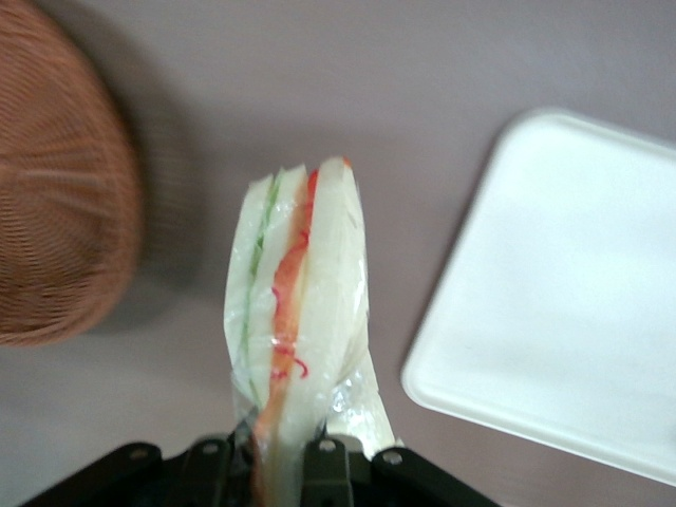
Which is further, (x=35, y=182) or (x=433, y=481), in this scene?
(x=35, y=182)

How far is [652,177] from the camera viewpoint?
0.289 meters

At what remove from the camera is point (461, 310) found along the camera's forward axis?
0.345 metres

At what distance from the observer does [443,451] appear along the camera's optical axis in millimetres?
404

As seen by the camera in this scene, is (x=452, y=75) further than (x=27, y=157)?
No

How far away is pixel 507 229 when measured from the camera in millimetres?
316

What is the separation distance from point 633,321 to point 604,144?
14.7cm

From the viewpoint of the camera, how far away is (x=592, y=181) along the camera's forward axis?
0.295m

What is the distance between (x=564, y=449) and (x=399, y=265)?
0.240 metres

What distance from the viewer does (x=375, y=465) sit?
0.331 ft

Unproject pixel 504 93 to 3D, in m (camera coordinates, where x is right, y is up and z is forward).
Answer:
(0.114, 0.115, 0.285)

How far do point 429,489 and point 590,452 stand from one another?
0.380 meters

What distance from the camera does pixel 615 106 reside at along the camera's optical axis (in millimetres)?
278

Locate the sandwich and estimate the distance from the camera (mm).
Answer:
(297, 318), 134 mm

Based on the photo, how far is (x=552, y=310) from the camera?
1.095 ft

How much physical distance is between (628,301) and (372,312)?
20.5 centimetres

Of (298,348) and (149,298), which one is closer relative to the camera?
(298,348)

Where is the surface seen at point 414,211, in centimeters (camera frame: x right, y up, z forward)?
(5.8, 3.7, 32.3)
